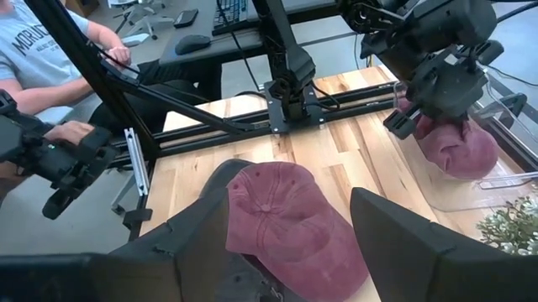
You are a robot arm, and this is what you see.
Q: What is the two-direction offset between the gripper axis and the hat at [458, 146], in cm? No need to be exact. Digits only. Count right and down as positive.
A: +26, +7
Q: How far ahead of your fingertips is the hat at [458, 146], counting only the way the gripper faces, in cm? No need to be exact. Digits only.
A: 26
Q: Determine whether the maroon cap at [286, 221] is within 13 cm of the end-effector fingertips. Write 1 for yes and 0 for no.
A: 0
